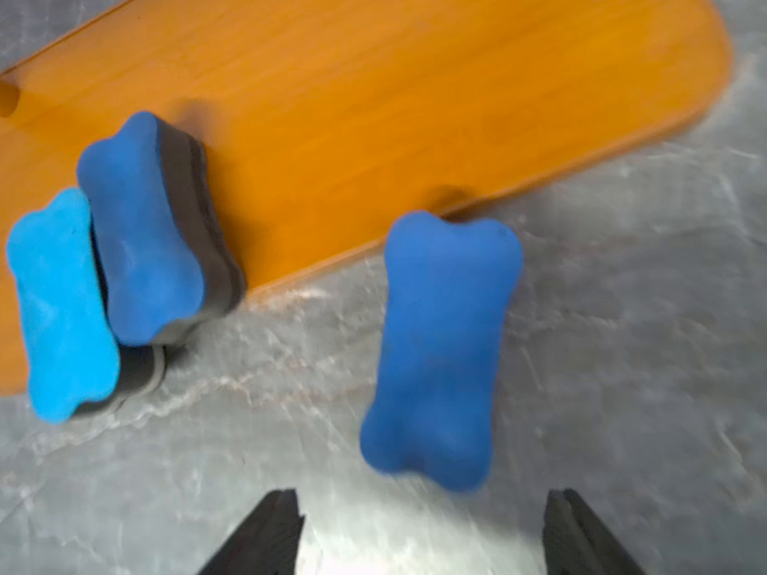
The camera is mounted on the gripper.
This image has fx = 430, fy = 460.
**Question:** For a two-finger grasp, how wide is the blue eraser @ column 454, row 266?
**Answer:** Approx. 3.2 cm

